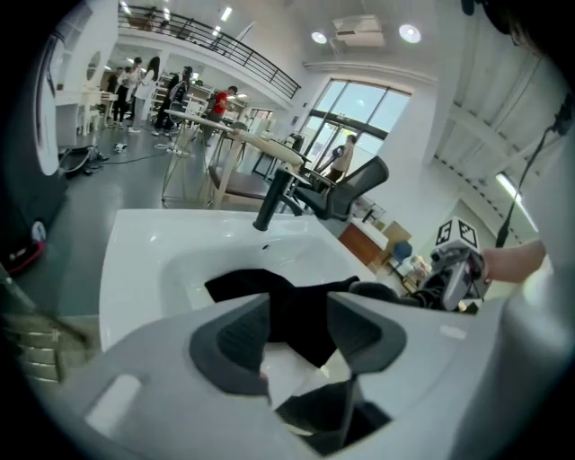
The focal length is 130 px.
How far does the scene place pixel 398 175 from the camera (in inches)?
111.35

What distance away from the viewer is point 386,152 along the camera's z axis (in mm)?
2917

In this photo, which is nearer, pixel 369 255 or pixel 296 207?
pixel 296 207

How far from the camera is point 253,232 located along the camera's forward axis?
37.1 centimetres

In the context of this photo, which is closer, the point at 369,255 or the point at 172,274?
the point at 172,274

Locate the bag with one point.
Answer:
[260,287]

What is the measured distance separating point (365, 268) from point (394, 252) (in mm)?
3304

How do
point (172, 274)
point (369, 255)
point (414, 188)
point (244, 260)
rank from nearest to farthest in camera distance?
point (172, 274) → point (244, 260) → point (369, 255) → point (414, 188)

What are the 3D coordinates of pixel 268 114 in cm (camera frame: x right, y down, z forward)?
(-105.4, -469.4, 454.5)

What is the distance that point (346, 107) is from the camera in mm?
3661

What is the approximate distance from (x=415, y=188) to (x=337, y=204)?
3166mm

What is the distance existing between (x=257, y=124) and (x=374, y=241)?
19.326 feet

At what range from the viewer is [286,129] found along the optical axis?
15.718 ft

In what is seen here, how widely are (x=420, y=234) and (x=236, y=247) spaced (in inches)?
159.29

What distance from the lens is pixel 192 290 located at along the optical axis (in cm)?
24.3

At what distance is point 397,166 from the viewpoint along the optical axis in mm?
2806

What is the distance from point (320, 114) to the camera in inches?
168.25

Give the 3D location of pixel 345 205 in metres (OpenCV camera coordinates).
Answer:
(0.500, -0.230, 1.262)
